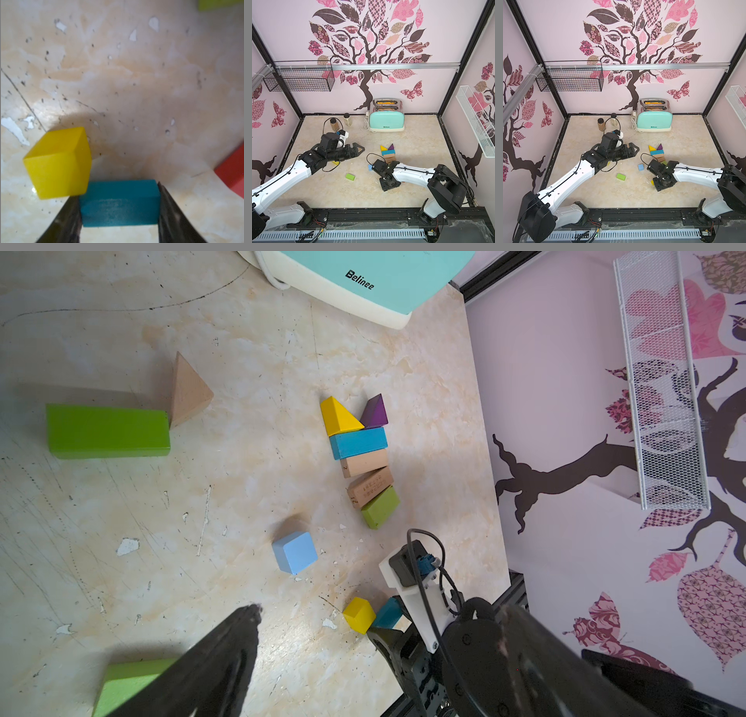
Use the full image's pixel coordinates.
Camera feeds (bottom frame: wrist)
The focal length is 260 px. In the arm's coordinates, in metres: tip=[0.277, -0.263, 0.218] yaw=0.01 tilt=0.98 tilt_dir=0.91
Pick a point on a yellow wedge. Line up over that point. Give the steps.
Yellow wedge: pixel (336, 416)
Where the gripper would land: (226, 573)
Gap right in the image ~ 0.094 m
Gap up in the image ~ 0.165 m
Image right, in the arm's axes = (cos(yaw), sin(yaw)) = (cos(0.01), sin(0.01)) = (1.000, 0.010)
Image up, in the arm's axes = (-sin(yaw), cos(yaw)) = (-0.010, 1.000)
Move = gap right * image right + gap up * image up = 0.094 * (1.000, 0.010) + 0.165 * (-0.010, 1.000) = (0.092, 0.166) m
New position = tip + move = (0.277, -0.263) + (0.092, 0.166) = (0.369, -0.097) m
Length of the move = sqrt(0.092**2 + 0.166**2) = 0.190 m
Lined up before the move (within 0.02 m)? 0.190 >= 0.02, so no
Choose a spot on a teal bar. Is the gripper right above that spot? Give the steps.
Teal bar: pixel (358, 447)
Where the gripper would land: (226, 573)
Gap right in the image ~ 0.138 m
Gap up in the image ~ 0.142 m
Image right, in the arm's axes = (cos(yaw), sin(yaw)) = (cos(0.01), sin(0.01)) = (1.000, 0.010)
Image up, in the arm's axes = (-sin(yaw), cos(yaw)) = (-0.010, 1.000)
Move = gap right * image right + gap up * image up = 0.138 * (1.000, 0.010) + 0.142 * (-0.010, 1.000) = (0.137, 0.143) m
New position = tip + move = (0.277, -0.263) + (0.137, 0.143) = (0.414, -0.120) m
Length of the move = sqrt(0.137**2 + 0.143**2) = 0.198 m
Lined up (within 0.02 m)? 0.198 >= 0.02, so no
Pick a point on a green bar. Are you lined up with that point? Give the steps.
Green bar: pixel (380, 507)
Where the gripper would land: (226, 573)
Gap right in the image ~ 0.183 m
Gap up in the image ~ 0.069 m
Image right, in the arm's axes = (cos(yaw), sin(yaw)) = (cos(0.01), sin(0.01)) = (1.000, 0.010)
Image up, in the arm's axes = (-sin(yaw), cos(yaw)) = (-0.010, 1.000)
Move = gap right * image right + gap up * image up = 0.183 * (1.000, 0.010) + 0.069 * (-0.010, 1.000) = (0.182, 0.071) m
New position = tip + move = (0.277, -0.263) + (0.182, 0.071) = (0.459, -0.192) m
Length of the move = sqrt(0.182**2 + 0.071**2) = 0.195 m
Lined up (within 0.02 m)? 0.195 >= 0.02, so no
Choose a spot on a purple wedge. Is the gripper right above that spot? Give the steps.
Purple wedge: pixel (375, 413)
Where the gripper would land: (226, 573)
Gap right in the image ~ 0.158 m
Gap up in the image ~ 0.190 m
Image right, in the arm's axes = (cos(yaw), sin(yaw)) = (cos(0.01), sin(0.01)) = (1.000, 0.010)
Image up, in the arm's axes = (-sin(yaw), cos(yaw)) = (-0.010, 1.000)
Move = gap right * image right + gap up * image up = 0.158 * (1.000, 0.010) + 0.190 * (-0.010, 1.000) = (0.156, 0.192) m
New position = tip + move = (0.277, -0.263) + (0.156, 0.192) = (0.433, -0.071) m
Length of the move = sqrt(0.156**2 + 0.192**2) = 0.247 m
Lined up (within 0.02 m)? 0.247 >= 0.02, so no
